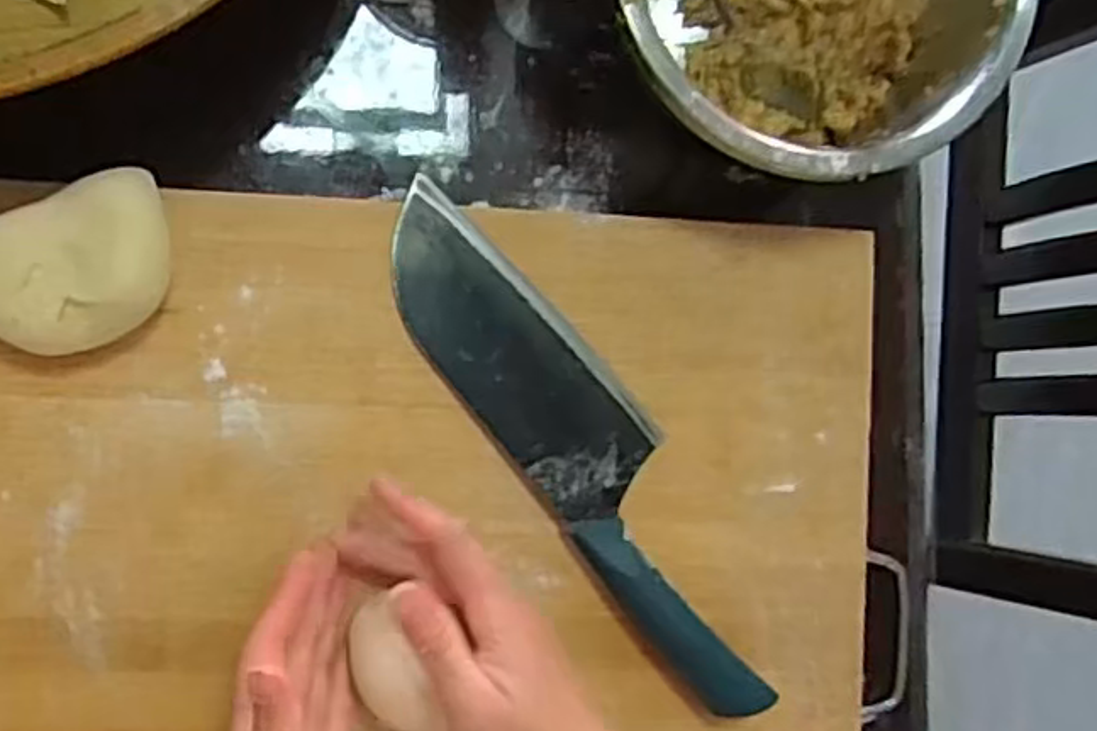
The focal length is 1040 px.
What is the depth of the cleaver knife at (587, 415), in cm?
49.0
